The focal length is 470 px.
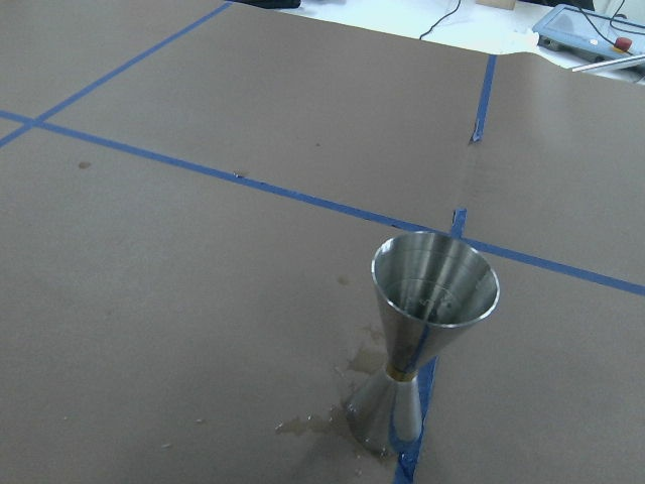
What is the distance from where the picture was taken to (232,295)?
1.031ft

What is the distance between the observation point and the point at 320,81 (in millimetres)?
556

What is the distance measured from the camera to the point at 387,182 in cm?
42.0

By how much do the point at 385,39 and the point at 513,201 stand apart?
0.36 meters

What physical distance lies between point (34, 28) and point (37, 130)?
271 millimetres

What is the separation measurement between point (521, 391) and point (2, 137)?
1.572 feet

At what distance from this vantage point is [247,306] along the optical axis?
1.013 ft

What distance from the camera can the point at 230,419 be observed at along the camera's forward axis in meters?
0.25

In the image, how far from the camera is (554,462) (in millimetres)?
247

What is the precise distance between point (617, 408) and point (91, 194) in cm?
40.1

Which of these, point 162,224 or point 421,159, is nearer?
point 162,224

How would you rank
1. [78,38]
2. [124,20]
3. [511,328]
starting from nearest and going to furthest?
[511,328] < [78,38] < [124,20]

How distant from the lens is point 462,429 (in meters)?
0.26

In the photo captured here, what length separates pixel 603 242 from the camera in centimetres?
37.9

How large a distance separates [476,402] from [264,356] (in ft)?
0.41

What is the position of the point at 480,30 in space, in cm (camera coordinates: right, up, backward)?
(34.3, 46.6, -102.0)

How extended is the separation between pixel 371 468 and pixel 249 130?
0.34m

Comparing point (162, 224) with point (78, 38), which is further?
point (78, 38)

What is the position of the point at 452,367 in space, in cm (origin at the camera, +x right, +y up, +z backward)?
(7.8, -7.5, -28.5)

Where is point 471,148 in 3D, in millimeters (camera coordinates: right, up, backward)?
(148, 96, -468)

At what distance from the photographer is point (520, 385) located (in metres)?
0.28

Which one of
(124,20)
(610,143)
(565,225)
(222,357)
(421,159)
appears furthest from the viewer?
(124,20)

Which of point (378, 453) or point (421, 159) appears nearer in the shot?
point (378, 453)
